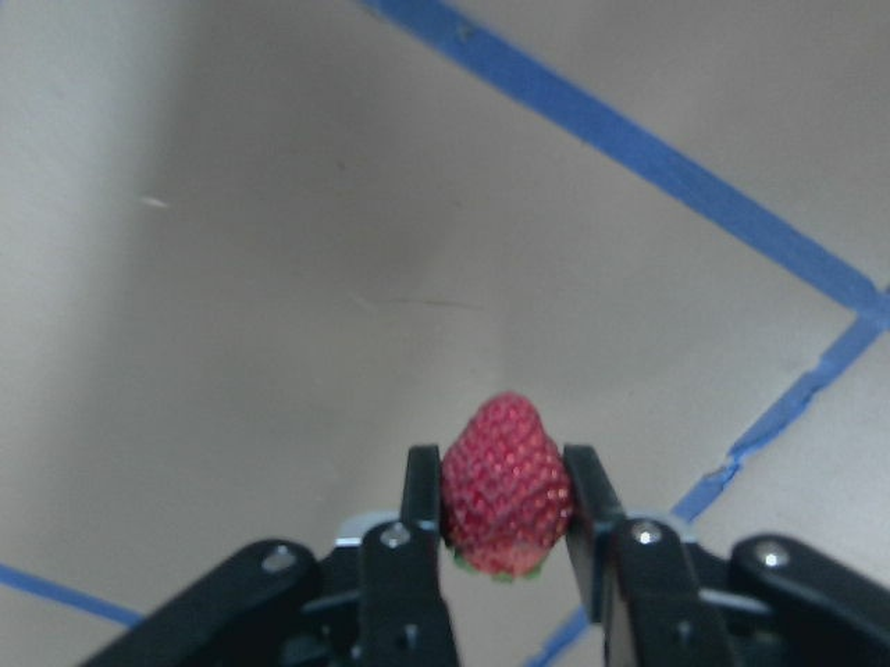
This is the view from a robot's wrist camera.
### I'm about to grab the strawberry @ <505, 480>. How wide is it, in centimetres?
2.8 cm

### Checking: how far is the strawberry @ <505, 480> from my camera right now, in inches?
5.3 in

